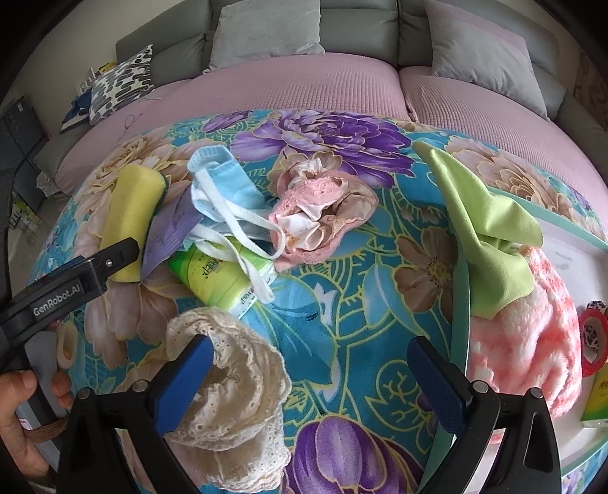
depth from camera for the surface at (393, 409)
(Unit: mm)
Roughly 110 mm from the viewpoint.
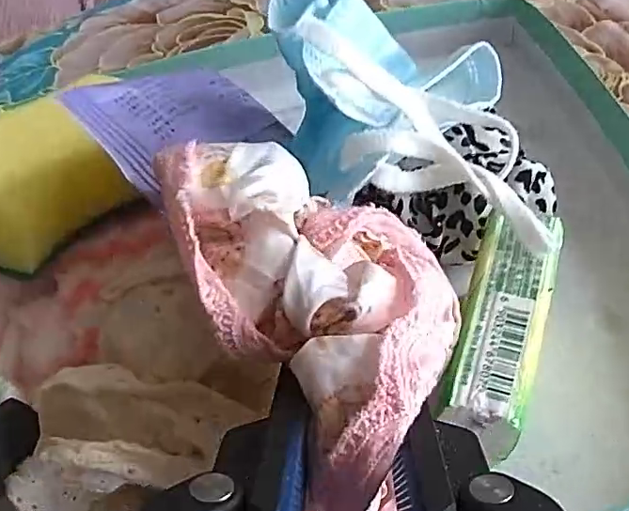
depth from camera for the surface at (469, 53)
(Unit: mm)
Roughly 166 mm from the viewpoint.
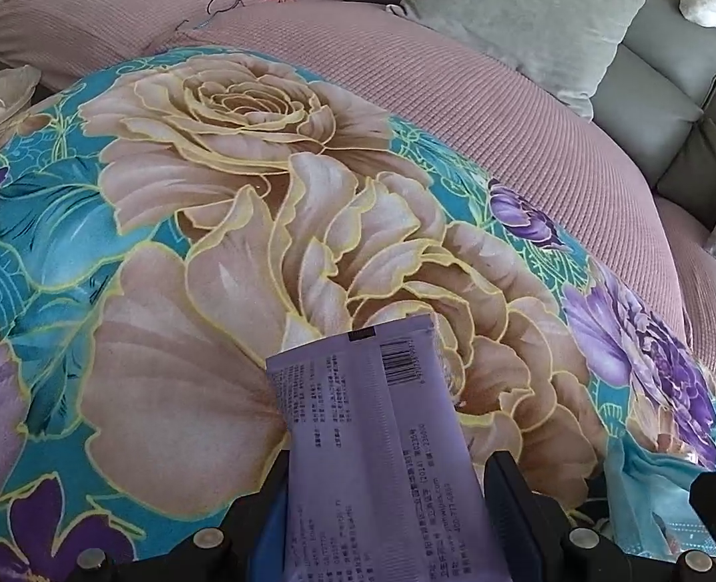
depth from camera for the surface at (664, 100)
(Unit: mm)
Roughly 624 mm from the viewpoint.
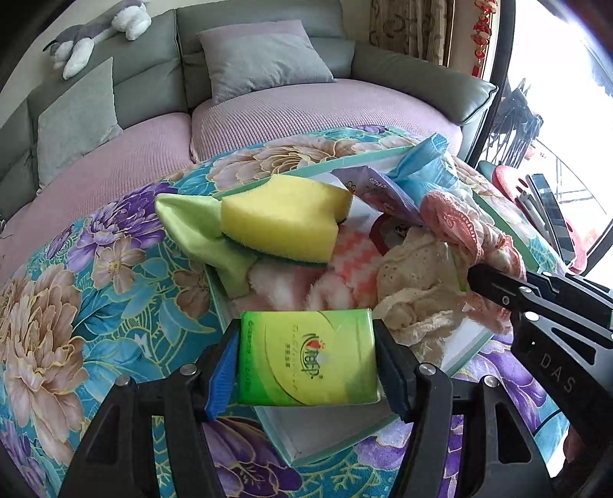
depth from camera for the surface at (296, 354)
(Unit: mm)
Roughly 93 mm from the viewpoint.
